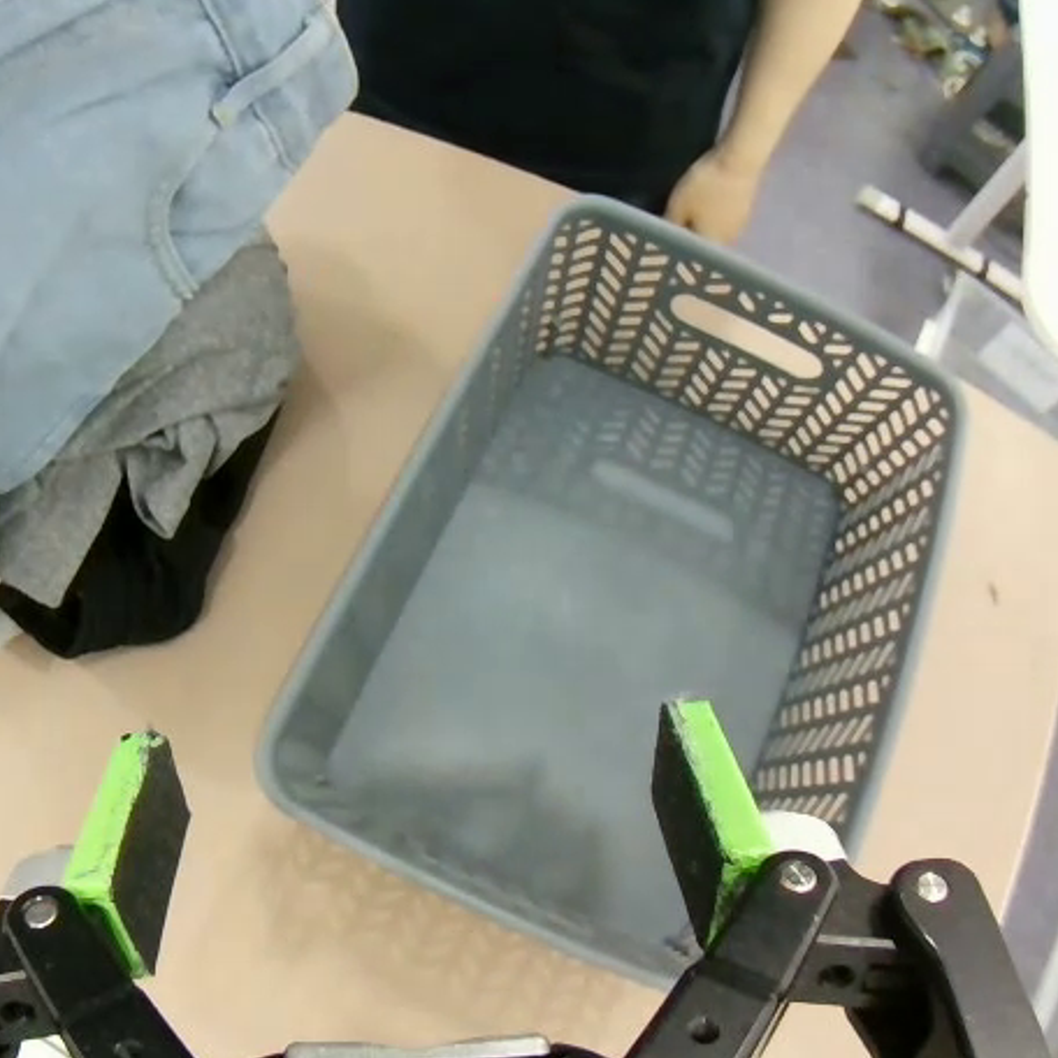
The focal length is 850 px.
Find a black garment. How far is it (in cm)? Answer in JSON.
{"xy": [140, 583], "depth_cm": 39.4}
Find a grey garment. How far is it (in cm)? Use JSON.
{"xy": [207, 386], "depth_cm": 36.6}
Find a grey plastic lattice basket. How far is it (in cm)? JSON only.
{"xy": [646, 511], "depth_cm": 45.0}
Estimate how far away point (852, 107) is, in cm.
178.7
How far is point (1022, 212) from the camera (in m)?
1.694
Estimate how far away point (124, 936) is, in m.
0.098
